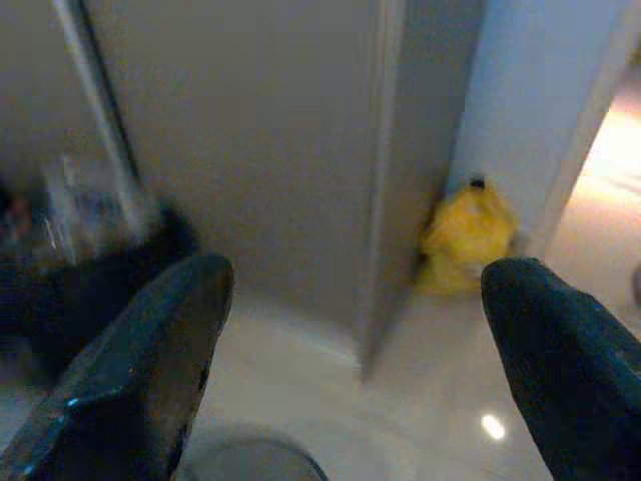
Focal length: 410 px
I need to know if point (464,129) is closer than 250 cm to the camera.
Yes

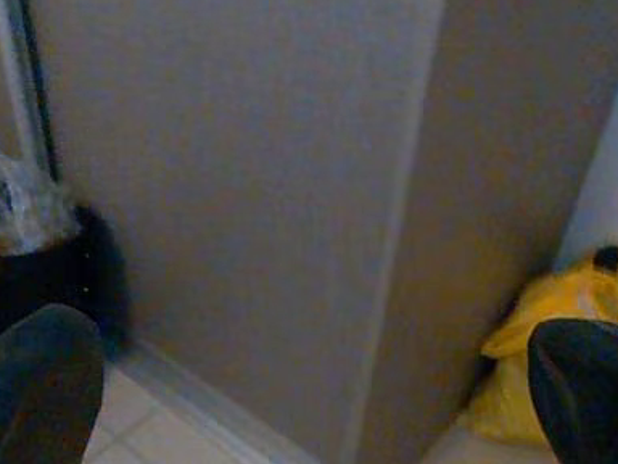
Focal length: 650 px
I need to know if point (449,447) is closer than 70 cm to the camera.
No

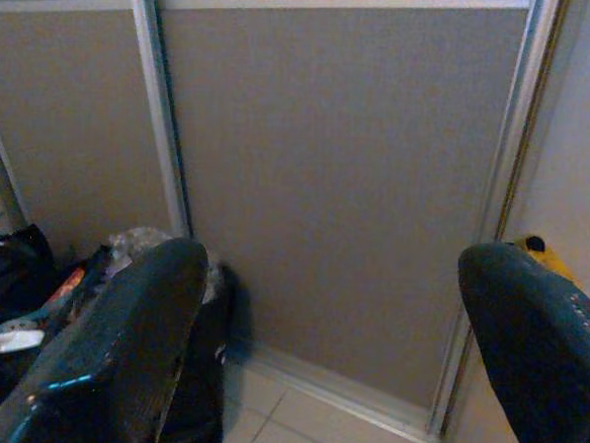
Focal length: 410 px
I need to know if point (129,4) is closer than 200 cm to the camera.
Yes

